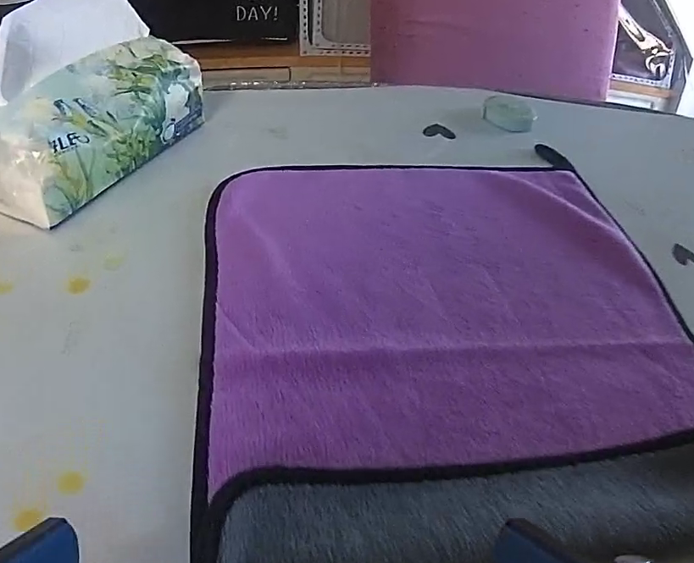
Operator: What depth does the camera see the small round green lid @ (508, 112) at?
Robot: about 557 millimetres
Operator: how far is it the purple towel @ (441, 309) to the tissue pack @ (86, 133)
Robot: about 254 millimetres
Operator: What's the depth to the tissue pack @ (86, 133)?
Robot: about 388 millimetres
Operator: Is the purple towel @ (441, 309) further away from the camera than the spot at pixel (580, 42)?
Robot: no
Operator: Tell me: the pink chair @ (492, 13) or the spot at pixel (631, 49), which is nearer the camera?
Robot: the pink chair @ (492, 13)
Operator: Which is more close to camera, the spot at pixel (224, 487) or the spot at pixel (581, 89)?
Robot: the spot at pixel (224, 487)
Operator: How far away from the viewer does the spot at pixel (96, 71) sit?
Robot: about 413 millimetres
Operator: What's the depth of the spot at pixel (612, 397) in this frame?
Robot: about 317 millimetres
